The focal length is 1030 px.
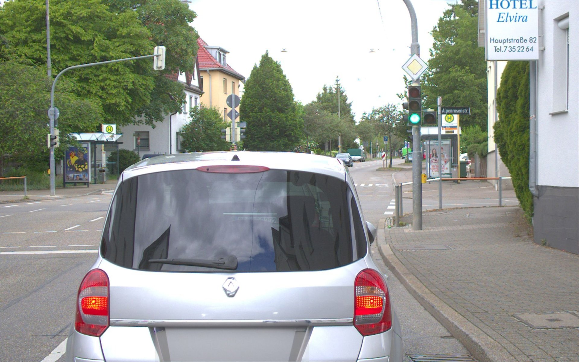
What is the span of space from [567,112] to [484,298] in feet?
18.7

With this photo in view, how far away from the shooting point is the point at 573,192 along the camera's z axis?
14.8m

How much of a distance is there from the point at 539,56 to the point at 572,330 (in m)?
8.11

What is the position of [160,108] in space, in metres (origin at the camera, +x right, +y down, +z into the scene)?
(-8.44, -4.57, 68.66)

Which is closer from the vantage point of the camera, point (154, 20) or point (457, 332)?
point (457, 332)

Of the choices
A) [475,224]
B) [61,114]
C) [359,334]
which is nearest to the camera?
[359,334]

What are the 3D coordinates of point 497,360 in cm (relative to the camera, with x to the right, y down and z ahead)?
(155, 134, 762)

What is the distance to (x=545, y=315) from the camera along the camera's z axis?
9.51m

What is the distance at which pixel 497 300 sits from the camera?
10.7m

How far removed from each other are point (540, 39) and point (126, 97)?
47877mm

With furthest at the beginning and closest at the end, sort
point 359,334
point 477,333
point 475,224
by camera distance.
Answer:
1. point 475,224
2. point 477,333
3. point 359,334

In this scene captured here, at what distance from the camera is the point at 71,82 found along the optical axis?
53.2 metres

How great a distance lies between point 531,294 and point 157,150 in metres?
69.1

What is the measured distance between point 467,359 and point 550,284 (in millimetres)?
3874

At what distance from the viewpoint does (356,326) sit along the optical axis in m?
4.69

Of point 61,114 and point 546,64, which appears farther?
point 61,114

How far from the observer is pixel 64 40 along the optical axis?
61.5 m

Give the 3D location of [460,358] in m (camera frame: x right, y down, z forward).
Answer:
(1.37, 1.43, 8.18)

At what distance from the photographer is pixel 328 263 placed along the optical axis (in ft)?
15.6

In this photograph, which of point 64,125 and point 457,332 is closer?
point 457,332

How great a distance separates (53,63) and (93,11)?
428 centimetres

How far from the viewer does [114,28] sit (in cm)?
6403

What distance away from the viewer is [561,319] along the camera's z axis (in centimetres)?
927
